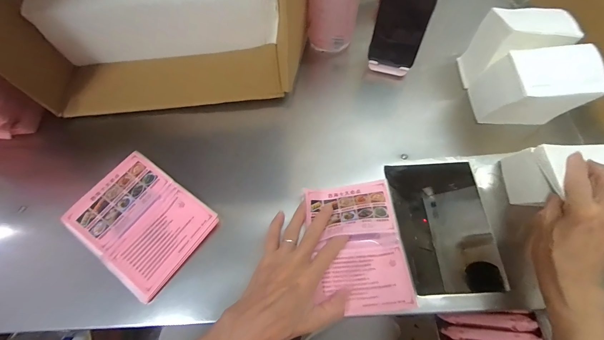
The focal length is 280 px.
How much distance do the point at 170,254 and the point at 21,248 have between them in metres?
0.628

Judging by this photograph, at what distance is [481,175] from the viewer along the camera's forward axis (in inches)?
15.72

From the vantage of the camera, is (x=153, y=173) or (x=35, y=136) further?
(x=35, y=136)

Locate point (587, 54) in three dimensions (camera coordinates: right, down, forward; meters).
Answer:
(0.351, -0.142, 0.342)

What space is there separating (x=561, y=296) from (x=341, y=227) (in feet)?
0.741

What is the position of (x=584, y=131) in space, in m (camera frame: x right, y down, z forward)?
(0.414, -0.056, 0.406)

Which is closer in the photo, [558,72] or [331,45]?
[558,72]

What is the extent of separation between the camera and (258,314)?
0.943 ft

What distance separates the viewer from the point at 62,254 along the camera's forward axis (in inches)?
29.50

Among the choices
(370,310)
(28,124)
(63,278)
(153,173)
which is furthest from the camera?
(63,278)

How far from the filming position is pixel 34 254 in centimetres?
70.4

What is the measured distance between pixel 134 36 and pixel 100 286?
0.718 meters

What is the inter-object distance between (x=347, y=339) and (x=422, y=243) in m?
0.210

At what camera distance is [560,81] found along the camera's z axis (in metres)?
0.333

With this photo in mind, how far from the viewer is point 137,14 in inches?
21.59

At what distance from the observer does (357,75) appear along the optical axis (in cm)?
57.9

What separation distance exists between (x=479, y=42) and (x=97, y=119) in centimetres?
61.9

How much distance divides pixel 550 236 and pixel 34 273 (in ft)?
3.512

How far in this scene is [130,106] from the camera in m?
0.473

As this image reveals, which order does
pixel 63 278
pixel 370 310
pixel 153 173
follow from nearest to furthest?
pixel 370 310
pixel 153 173
pixel 63 278

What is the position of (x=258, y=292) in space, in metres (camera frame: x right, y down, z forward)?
(-0.048, 0.136, 0.308)

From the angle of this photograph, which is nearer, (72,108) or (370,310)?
(370,310)

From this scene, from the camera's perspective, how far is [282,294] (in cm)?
30.0
